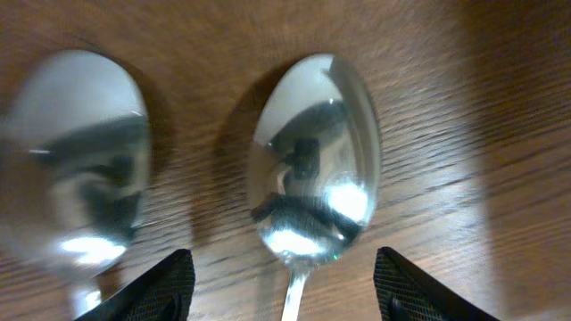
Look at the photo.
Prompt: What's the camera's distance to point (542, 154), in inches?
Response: I'd say 4.2 in.

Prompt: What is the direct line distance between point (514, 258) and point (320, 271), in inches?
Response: Somewhere around 3.2 in.

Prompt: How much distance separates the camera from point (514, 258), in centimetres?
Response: Point (514, 258) sits about 12.0 cm away.

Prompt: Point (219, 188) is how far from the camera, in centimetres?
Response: Point (219, 188) sits about 10.0 cm away.

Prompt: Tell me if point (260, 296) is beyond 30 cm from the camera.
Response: nope

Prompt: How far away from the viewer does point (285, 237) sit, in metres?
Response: Roughly 0.090 m from the viewpoint.

